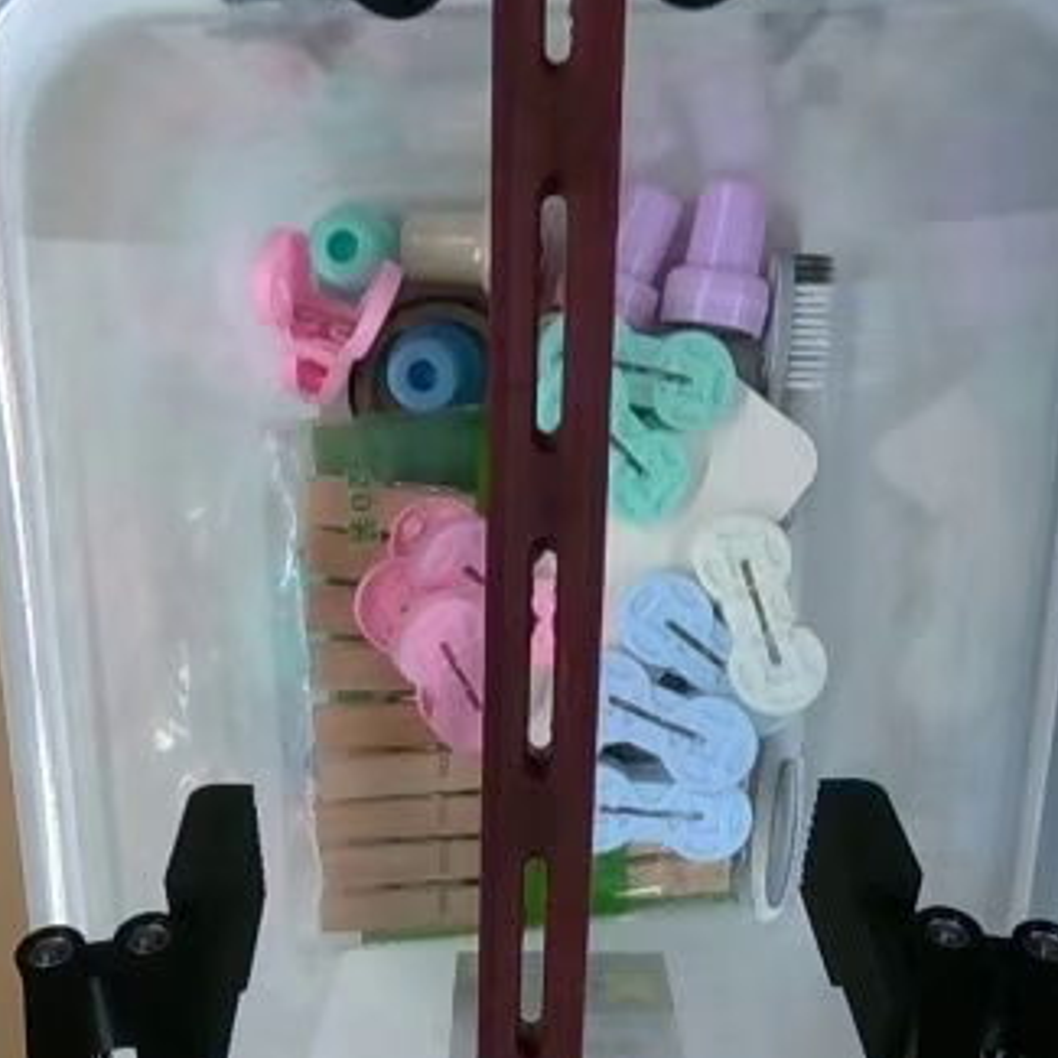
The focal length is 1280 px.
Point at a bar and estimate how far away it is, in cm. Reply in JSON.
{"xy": [551, 532], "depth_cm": 19.6}
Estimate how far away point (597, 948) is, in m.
0.386
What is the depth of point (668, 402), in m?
0.327
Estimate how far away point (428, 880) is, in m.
0.376
